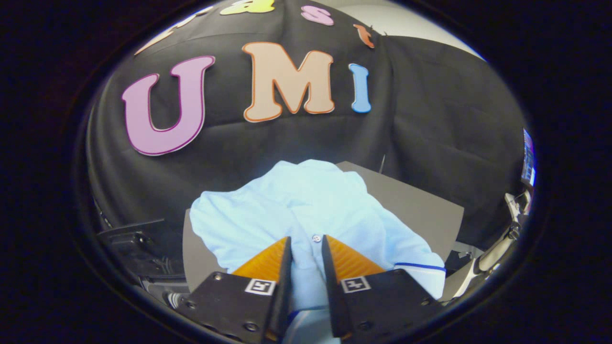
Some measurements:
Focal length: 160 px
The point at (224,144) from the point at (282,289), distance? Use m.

0.426 m.

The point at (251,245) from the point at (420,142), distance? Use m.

1.047 m.

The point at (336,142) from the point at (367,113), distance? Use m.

0.241 m.

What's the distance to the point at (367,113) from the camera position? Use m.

0.631 m.

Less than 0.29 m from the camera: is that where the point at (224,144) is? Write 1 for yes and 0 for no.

0

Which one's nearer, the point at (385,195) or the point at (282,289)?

The point at (282,289).

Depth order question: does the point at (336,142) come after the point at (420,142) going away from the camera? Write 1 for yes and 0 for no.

0

